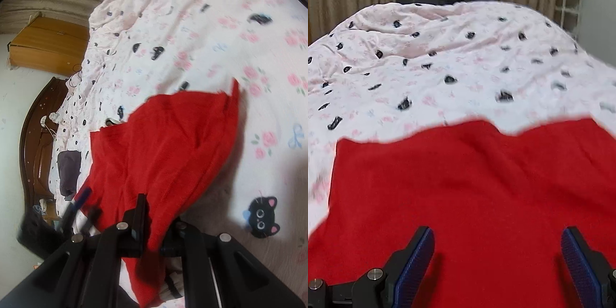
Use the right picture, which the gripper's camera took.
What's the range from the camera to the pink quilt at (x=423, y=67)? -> Close to 503 millimetres.
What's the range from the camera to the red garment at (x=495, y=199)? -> Close to 163 millimetres.
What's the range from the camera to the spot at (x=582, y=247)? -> Close to 78 millimetres.
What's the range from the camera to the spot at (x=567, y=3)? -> Close to 1470 millimetres.
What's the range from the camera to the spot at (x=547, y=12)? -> Close to 1582 millimetres.
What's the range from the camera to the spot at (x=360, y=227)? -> Close to 152 millimetres.
